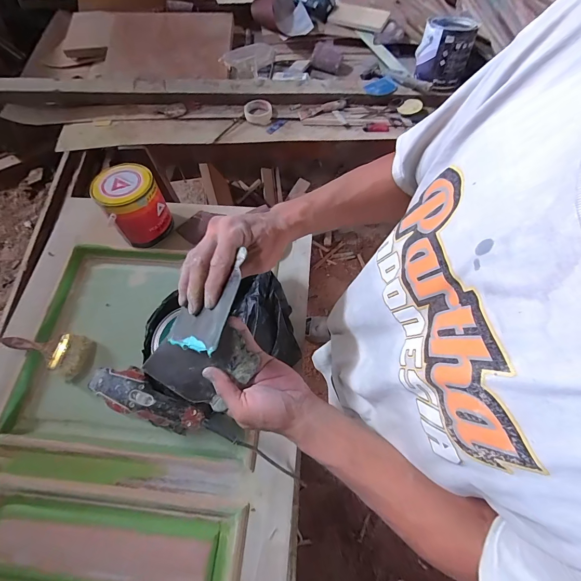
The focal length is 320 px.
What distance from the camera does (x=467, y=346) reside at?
0.23 metres

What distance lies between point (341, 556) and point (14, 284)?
2.01m

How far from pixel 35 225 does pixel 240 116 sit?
146.6 cm

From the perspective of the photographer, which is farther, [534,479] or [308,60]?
[308,60]

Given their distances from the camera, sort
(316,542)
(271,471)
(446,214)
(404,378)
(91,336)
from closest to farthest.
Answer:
(446,214), (404,378), (271,471), (91,336), (316,542)

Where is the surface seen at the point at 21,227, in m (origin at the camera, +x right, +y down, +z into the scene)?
(-1.515, -0.353, 1.823)

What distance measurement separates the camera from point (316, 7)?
112.6cm

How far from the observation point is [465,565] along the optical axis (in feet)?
1.08

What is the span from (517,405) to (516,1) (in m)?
1.45

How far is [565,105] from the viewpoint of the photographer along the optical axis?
20.4cm

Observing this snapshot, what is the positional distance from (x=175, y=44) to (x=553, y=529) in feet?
4.88

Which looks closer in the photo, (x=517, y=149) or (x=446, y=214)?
(x=517, y=149)

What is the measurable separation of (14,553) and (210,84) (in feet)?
4.34

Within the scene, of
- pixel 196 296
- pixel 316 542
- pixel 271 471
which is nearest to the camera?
pixel 196 296

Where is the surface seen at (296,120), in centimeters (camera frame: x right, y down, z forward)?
(2.1, -56.1, 107.0)

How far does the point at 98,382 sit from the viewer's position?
0.62m

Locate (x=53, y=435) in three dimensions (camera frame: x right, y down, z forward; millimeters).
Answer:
(-519, 319, 710)

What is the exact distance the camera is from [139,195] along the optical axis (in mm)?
774

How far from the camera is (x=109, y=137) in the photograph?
105.7 cm

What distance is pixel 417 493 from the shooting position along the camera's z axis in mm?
365

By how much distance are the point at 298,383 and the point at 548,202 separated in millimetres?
314

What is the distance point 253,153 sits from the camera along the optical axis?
1.07 meters

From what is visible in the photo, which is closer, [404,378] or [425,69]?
[404,378]
